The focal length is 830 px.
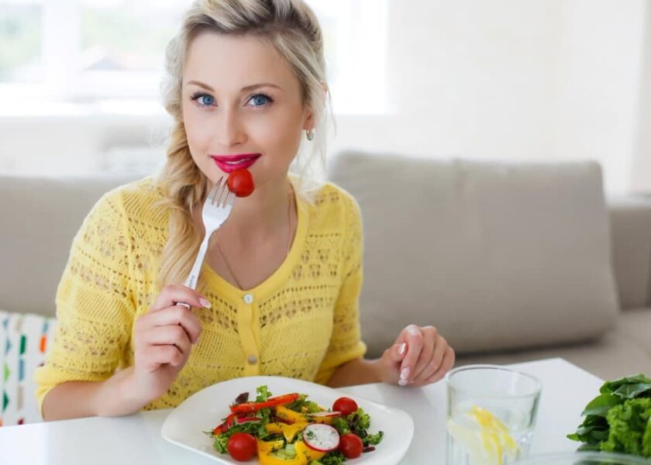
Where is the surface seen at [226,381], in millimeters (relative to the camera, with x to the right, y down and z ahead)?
(-143, 215, 1199)

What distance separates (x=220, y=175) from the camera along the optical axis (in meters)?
1.25

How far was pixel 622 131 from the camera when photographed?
12.3ft

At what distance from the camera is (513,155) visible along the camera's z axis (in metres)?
4.25

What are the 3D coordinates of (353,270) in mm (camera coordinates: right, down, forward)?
(54, 74, 1600)

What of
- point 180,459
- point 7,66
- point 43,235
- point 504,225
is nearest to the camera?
point 180,459

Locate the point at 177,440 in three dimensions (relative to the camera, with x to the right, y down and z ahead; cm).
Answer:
(-18, 26, 102)

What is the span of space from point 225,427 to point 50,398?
414 mm

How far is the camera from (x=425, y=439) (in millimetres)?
1100

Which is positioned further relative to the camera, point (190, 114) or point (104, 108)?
point (104, 108)

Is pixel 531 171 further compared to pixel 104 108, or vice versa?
pixel 104 108

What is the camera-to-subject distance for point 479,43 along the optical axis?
4.07 m

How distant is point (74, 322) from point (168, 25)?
2.75 m

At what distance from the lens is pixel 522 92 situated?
13.8 feet

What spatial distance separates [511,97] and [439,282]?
7.15ft

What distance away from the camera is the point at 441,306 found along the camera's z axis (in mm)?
2277

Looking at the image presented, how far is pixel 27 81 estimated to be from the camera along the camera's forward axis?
3.64m

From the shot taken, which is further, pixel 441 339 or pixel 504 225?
pixel 504 225

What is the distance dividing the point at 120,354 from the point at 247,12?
0.60m

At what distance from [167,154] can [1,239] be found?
703 millimetres

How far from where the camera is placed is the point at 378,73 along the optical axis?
4.00 metres

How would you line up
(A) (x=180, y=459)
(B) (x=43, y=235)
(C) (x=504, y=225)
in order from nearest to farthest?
1. (A) (x=180, y=459)
2. (B) (x=43, y=235)
3. (C) (x=504, y=225)

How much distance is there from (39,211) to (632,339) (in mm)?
1750
